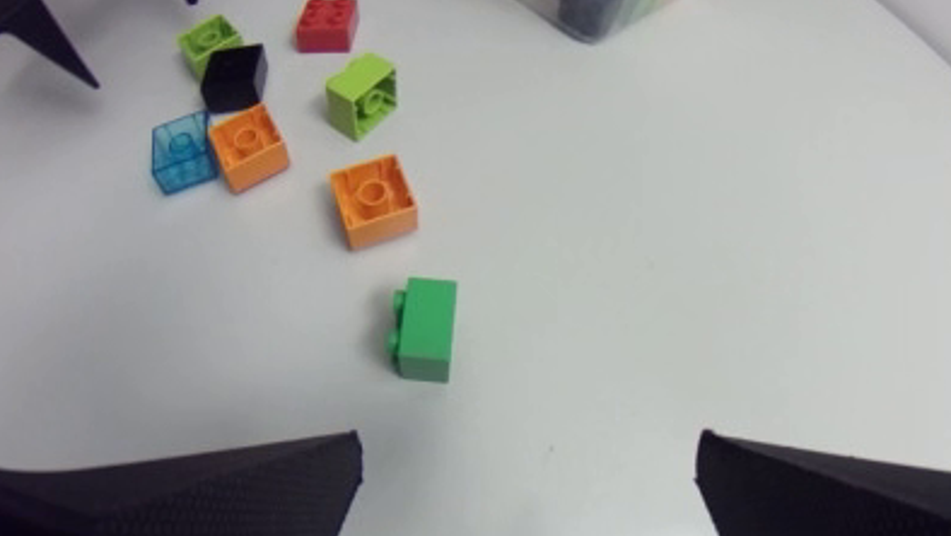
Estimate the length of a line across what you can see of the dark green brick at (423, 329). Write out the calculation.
Physical size ≈ 2.2 cm
Opposite edges: (393, 326), (453, 332)
Size in the image = √((453 - 393)² + (332 - 326)²) = 60 px
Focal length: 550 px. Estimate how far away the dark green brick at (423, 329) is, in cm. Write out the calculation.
Distance = focal length × physical size / size in the image = 550 × 2.2 / 60 = 20.2 cm
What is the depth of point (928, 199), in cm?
33.3
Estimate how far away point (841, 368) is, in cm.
25.9
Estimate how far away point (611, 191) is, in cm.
27.5
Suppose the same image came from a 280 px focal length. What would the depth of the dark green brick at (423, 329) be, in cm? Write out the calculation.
Distance = focal length × physical size / size in the image = 280 × 2.2 / 60 = 10.3 cm
